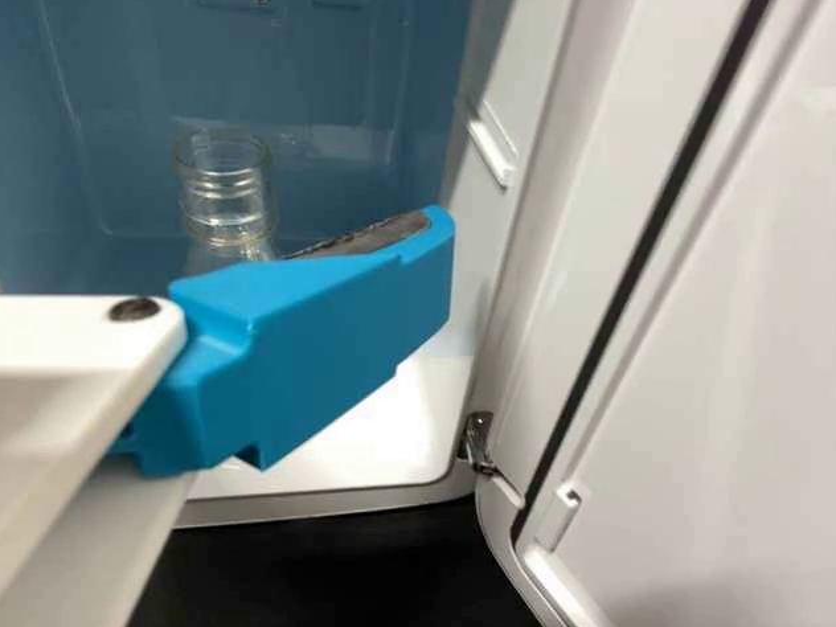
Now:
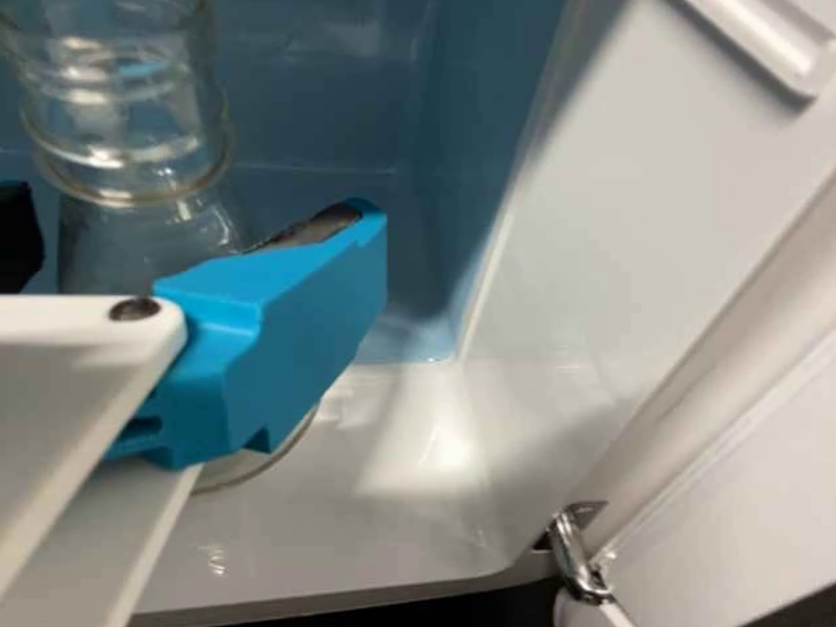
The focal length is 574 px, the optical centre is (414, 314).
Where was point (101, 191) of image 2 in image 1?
[212, 238]
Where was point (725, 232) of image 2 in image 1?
[494, 241]
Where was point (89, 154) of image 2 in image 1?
[208, 220]
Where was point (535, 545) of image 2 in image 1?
[458, 453]
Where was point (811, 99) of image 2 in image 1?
[504, 184]
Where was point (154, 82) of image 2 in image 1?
[243, 189]
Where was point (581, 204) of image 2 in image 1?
[456, 238]
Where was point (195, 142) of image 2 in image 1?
[256, 214]
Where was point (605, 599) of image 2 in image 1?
[494, 472]
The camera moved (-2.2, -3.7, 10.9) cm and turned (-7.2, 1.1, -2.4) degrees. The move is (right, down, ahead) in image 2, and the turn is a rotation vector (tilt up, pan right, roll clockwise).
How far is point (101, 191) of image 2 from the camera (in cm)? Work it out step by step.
Same point in image 1: (212, 238)
Lens distortion: small
Without the rotation = (212, 238) rotated by (7.2, -1.1, 2.4) degrees = (199, 153)
Parallax in x = 199 - 101 = 98 px
Pixels from centre = 199 - 414 = -215 px
Depth = (focal length · move right - pixels from centre · move ahead) / parallax = (574 · (-2.2) - (-215) · 10.9) / 98 = (-1262.8 - (-2343.5)) / 98 = 1080.7 / 98 = 11.0 cm
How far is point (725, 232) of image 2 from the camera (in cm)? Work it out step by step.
Same point in image 1: (494, 241)
Lens distortion: small
Without the rotation = (494, 241) rotated by (7.2, -1.1, 2.4) degrees = (489, 170)
Parallax in x = 489 - 725 = -236 px
Pixels from centre = 489 - 414 = 75 px
Depth = (focal length · move right - pixels from centre · move ahead) / parallax = (574 · (-2.2) - 75 · 10.9) / (-236) = (-1262.8 - 817.5) / (-236) = -2080.3 / (-236) = 8.8 cm
